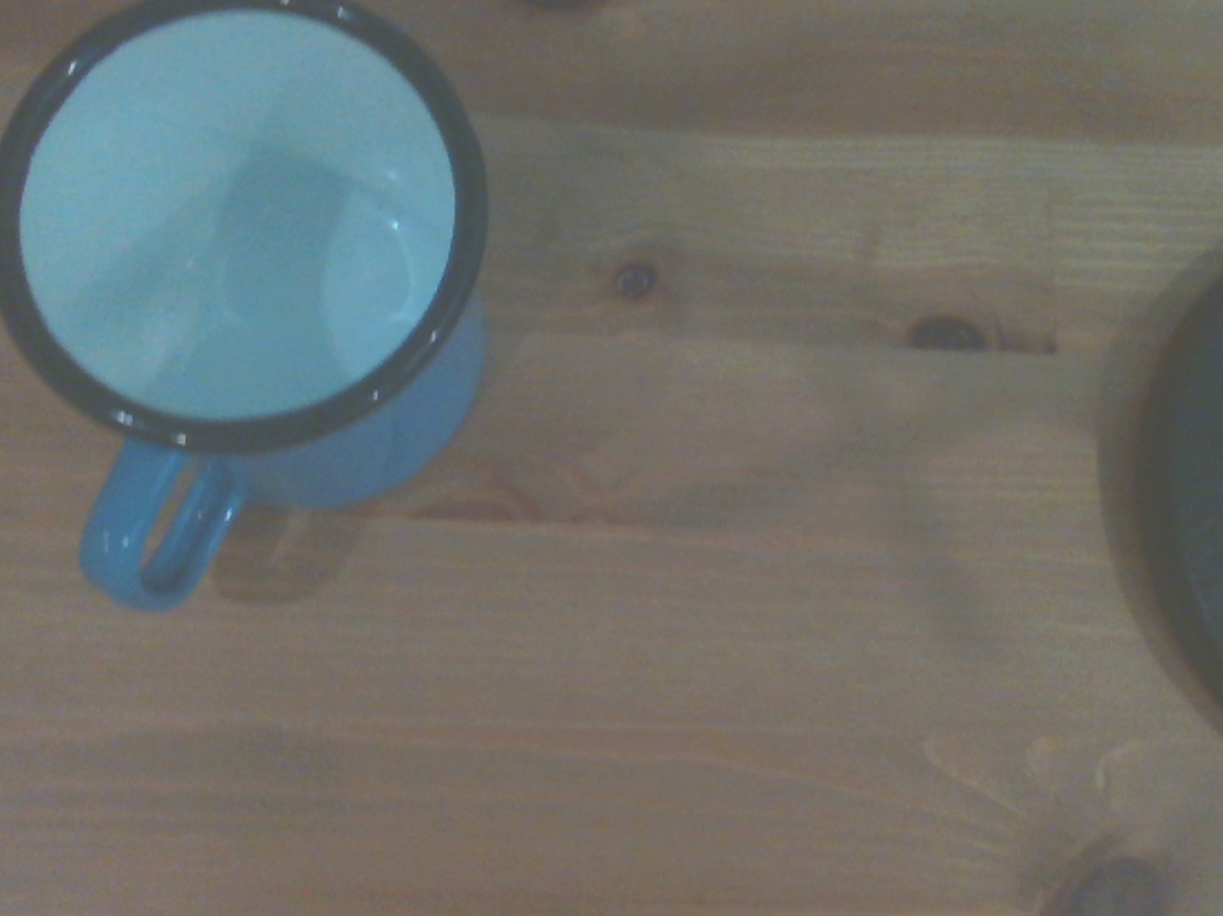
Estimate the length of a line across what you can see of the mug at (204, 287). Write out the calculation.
Physical size: about 8.6 cm
Opposite edges: (20, 348), (486, 196)
Apparent size = sqrt((486 - 20)^2 + (348 - 196)^2) = 490 px
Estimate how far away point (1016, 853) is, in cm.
30.5
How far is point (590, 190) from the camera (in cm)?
33.8
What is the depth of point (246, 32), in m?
0.263
